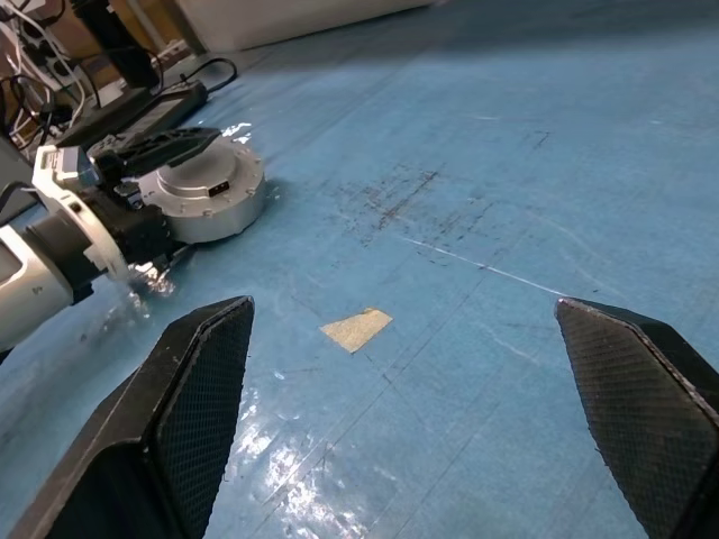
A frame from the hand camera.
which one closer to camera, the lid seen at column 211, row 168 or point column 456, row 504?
Of the lid seen at column 211, row 168 and point column 456, row 504, the shallower in depth is point column 456, row 504.
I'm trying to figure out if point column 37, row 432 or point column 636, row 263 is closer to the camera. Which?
Comparing point column 37, row 432 and point column 636, row 263, the smaller distance from the camera belongs to point column 636, row 263.
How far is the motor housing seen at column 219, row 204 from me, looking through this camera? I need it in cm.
The range from the camera to the motor housing seen at column 219, row 204 is 30.5 cm.
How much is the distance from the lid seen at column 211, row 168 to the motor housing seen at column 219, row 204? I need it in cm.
The direct distance between the lid seen at column 211, row 168 and the motor housing seen at column 219, row 204 works out to 3.0 cm.
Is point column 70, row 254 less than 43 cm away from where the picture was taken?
yep
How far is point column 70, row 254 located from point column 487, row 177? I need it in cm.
The distance of point column 70, row 254 from point column 487, row 177 is about 25.1 cm.
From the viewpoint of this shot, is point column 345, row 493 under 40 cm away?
yep
